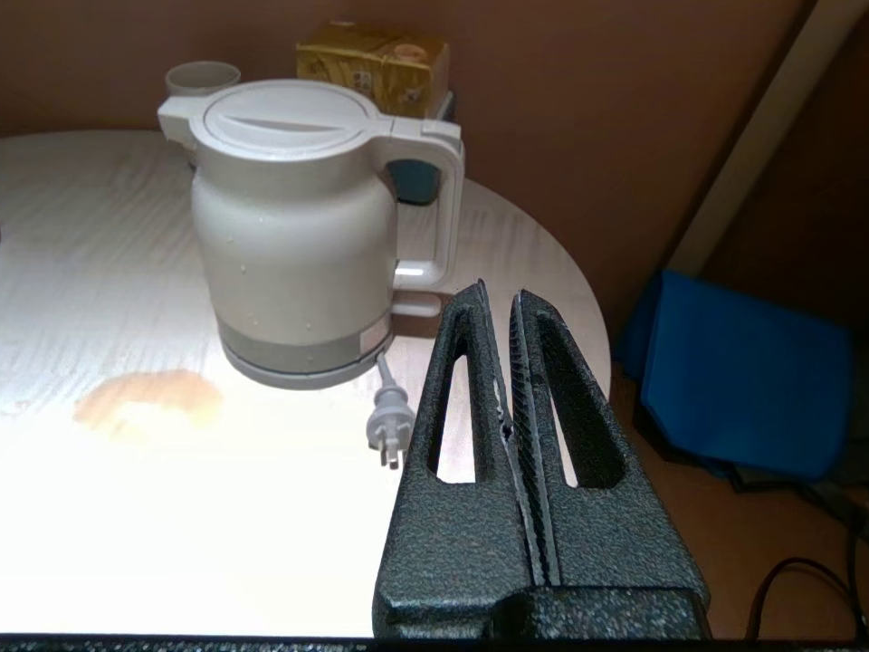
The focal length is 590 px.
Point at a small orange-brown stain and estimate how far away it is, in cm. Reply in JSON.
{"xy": [146, 406], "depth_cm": 42.5}
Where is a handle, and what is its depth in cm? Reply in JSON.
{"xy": [424, 141], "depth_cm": 35.4}
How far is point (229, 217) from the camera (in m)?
0.353
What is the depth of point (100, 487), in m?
0.376
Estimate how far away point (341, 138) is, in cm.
34.4
